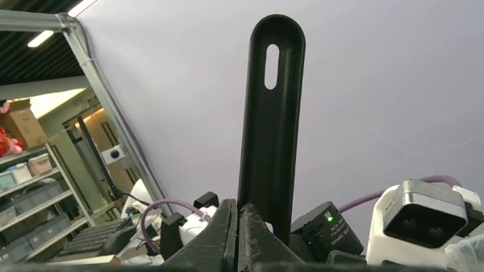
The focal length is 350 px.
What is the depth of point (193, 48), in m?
0.790
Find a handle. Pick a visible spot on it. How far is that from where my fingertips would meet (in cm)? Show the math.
Where the fingertips would meet: at (238, 205), depth ≈ 14.9 cm
Handle: at (271, 104), depth ≈ 13.9 cm
Forward = object depth − fingertip depth = 13.9 − 14.9 = -1.0 cm
Right of the fingertips ≈ 1.3 cm
Down from the fingertips ≈ -4.1 cm
Distance = √(forward² + right² + down²) = √((-1.0)² + 1.3² + (-4.1)²) = 4.4 cm
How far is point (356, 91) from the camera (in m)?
0.714
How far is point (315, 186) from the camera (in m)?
0.815
